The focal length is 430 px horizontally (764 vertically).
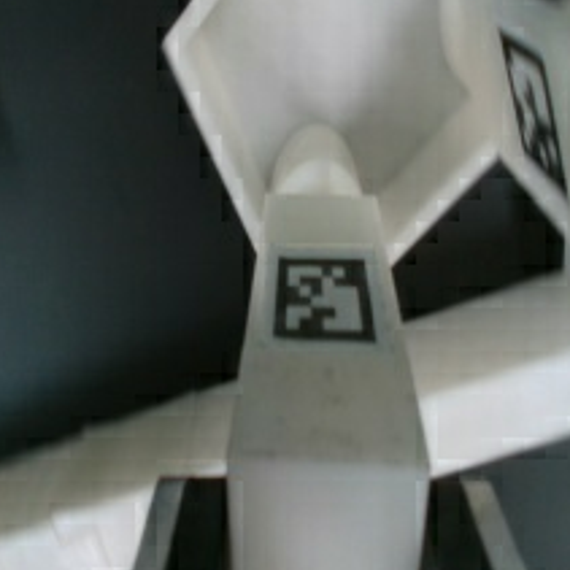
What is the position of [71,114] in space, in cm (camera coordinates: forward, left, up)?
(15.3, 7.6, 3.4)

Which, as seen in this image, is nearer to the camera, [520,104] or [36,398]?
[520,104]

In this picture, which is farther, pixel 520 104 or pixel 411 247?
pixel 411 247

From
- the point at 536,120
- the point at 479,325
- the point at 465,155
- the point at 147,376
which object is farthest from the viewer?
the point at 147,376

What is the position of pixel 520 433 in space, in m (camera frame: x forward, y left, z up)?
(0.147, -0.081, -0.029)

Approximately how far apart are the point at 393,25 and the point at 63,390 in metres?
0.15

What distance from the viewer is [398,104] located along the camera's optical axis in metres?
0.15

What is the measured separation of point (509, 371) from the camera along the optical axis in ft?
0.47

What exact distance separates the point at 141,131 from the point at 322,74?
0.07 metres

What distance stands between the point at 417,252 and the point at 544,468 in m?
0.09

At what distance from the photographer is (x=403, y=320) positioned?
173 millimetres

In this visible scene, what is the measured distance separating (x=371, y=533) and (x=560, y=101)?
59 mm

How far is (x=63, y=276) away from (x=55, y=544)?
0.185 feet

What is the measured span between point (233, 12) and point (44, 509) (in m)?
0.13

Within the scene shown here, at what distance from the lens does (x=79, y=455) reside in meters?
0.18

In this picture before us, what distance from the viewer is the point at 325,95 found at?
14.9 centimetres

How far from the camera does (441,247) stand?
0.537 ft

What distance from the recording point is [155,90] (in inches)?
5.92

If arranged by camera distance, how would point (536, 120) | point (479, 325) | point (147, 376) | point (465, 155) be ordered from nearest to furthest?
point (536, 120) → point (465, 155) → point (479, 325) → point (147, 376)

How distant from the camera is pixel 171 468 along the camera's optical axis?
15.7cm

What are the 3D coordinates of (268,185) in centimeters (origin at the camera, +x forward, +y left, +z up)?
(15.7, 0.6, 2.1)

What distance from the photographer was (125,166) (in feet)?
0.52

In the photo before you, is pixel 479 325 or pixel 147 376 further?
pixel 147 376
